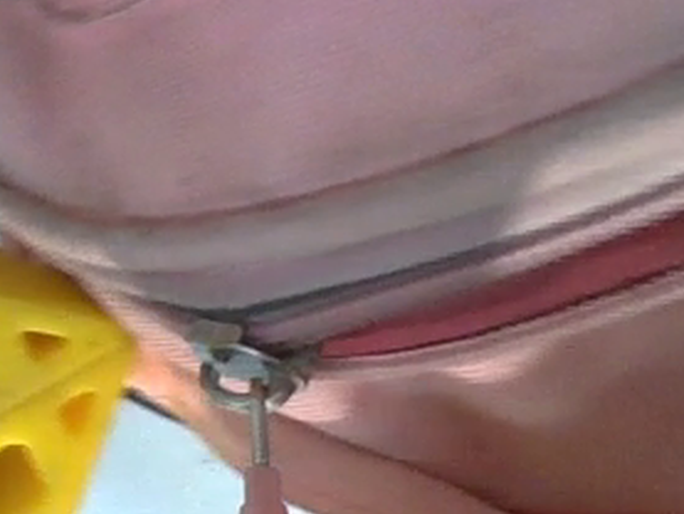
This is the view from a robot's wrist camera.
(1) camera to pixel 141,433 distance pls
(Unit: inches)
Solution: 9.5 in.
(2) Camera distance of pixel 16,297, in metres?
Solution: 0.129 m.
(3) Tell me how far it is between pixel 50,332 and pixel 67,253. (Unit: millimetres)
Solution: 14 mm.
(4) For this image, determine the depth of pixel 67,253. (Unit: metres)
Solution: 0.128 m.
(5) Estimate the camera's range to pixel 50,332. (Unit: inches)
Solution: 5.3 in.
